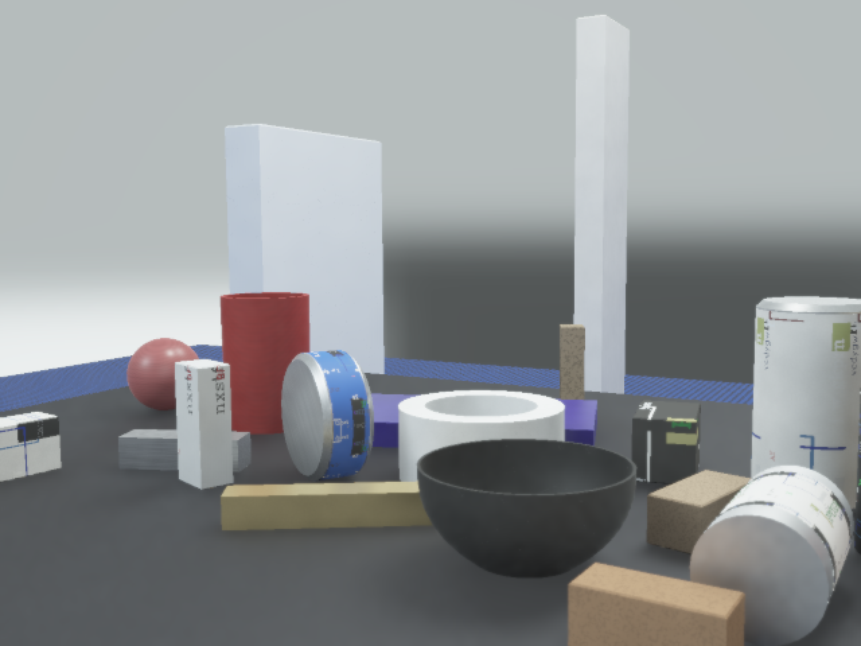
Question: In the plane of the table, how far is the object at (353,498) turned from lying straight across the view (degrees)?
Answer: 3

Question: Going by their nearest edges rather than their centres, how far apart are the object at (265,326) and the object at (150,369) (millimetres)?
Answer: 62

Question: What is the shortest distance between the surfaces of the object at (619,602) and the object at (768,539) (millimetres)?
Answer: 14

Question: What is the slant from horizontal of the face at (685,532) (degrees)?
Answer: 90

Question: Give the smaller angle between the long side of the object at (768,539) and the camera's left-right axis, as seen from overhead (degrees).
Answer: 59

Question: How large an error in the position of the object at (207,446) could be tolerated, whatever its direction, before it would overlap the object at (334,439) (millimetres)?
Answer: 43

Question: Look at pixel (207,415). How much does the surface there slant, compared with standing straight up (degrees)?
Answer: 0

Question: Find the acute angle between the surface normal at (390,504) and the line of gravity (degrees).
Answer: 90

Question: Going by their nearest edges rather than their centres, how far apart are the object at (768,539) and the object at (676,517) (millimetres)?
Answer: 17

